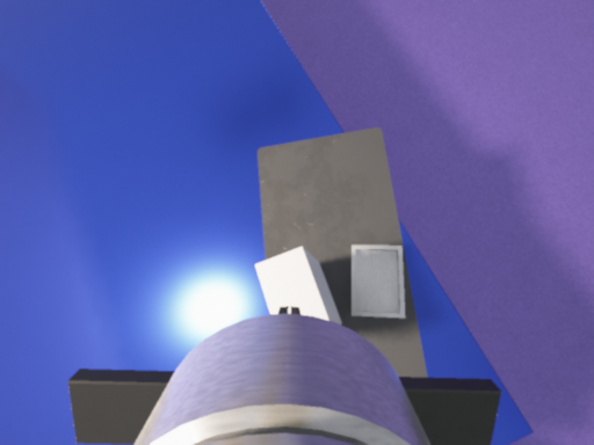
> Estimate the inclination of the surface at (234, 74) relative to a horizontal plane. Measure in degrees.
0°
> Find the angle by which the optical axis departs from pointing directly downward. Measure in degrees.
16°
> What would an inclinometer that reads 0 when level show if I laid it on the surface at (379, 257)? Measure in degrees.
0°
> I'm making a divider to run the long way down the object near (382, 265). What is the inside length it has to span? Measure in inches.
4 in
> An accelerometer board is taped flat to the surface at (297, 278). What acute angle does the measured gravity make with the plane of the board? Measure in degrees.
90°
